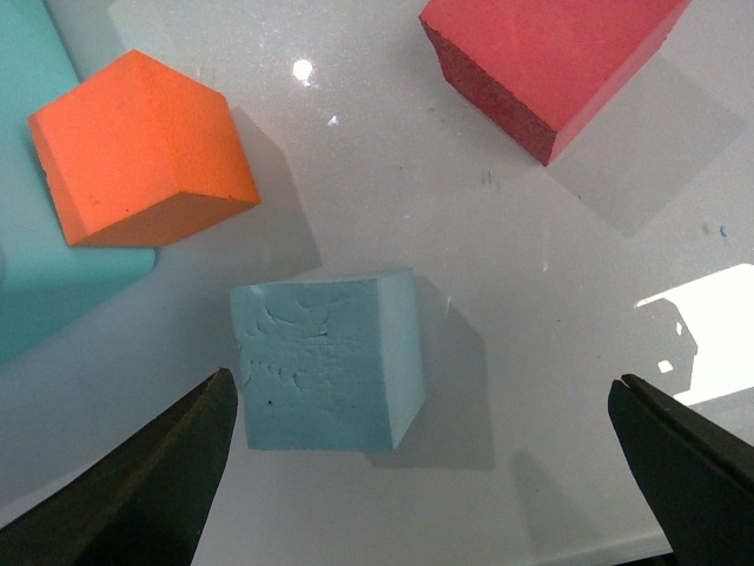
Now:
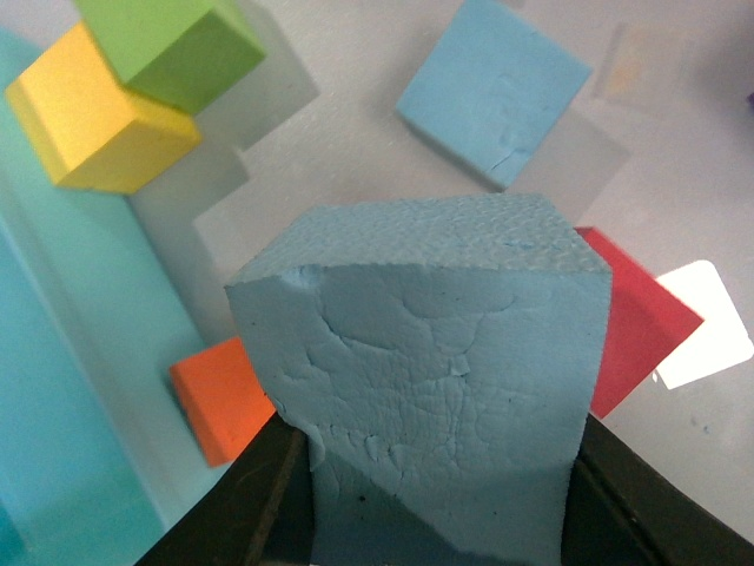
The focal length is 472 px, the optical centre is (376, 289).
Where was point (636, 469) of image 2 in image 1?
on the gripper
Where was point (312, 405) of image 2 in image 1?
moved
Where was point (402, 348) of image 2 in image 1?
moved
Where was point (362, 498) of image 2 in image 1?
moved
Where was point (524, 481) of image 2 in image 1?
moved
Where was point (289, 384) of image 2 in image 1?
moved
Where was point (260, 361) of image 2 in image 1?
moved
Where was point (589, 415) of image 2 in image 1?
on the gripper
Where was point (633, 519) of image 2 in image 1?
on the gripper
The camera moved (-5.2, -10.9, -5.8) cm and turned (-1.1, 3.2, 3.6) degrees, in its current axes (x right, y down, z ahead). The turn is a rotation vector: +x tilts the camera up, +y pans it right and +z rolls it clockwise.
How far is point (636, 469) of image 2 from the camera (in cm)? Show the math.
Same point in image 1: it moves with the camera, so can't triangulate
Depth by eye ≈ 7.0 cm
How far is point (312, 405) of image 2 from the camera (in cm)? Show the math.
Same point in image 1: it moved, so can't triangulate
Depth by eye ≈ 7.8 cm
